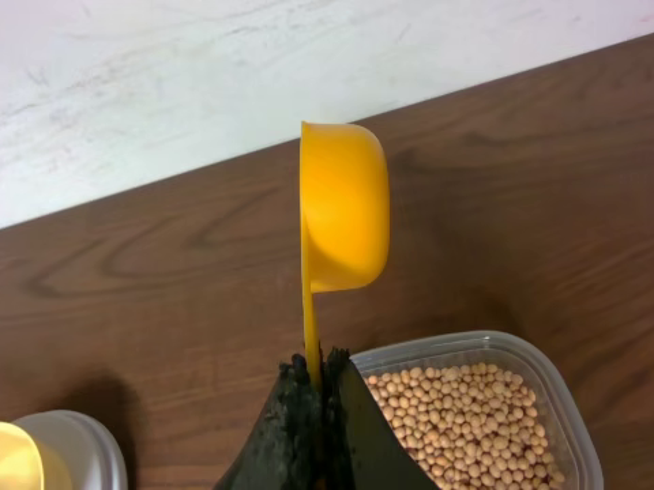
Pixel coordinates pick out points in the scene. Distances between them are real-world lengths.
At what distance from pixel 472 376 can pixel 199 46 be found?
360mm

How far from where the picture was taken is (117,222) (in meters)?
0.500

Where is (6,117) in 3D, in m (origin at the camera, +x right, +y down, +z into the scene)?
(-0.318, -0.126, 0.419)

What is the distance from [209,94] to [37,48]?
153 millimetres

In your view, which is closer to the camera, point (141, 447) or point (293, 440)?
point (293, 440)

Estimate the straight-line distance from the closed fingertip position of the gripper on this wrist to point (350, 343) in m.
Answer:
0.278

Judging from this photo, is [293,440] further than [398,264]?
No

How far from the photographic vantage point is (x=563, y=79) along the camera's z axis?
0.478 metres

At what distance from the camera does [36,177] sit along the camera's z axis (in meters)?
0.484

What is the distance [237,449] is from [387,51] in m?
0.393

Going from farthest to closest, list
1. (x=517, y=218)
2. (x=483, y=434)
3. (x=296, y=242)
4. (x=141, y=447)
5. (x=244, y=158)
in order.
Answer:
(x=244, y=158)
(x=296, y=242)
(x=517, y=218)
(x=141, y=447)
(x=483, y=434)

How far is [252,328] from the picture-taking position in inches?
15.47

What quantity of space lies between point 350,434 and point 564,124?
1.535ft

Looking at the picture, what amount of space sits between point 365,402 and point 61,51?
1.435 feet

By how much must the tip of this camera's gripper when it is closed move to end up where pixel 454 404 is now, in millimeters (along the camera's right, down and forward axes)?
(85, 67, 188)

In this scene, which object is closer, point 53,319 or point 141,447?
point 141,447

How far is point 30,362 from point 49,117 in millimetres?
246

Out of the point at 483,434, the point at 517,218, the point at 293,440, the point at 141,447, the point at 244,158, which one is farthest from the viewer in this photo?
the point at 244,158

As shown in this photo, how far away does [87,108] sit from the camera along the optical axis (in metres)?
0.428

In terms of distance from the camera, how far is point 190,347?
0.396 meters

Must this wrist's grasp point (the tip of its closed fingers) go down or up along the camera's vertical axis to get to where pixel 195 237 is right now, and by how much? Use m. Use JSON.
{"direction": "up", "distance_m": 0.042}

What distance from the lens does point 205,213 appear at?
479mm

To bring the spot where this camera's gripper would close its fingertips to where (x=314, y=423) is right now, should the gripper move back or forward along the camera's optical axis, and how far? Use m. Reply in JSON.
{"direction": "back", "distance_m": 0.021}

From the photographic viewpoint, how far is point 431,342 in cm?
27.8

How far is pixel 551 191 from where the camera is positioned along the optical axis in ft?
1.337

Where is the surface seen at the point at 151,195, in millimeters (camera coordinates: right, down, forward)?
(-207, -59, 512)

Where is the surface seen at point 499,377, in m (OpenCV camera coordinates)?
(0.109, 0.084, 0.286)
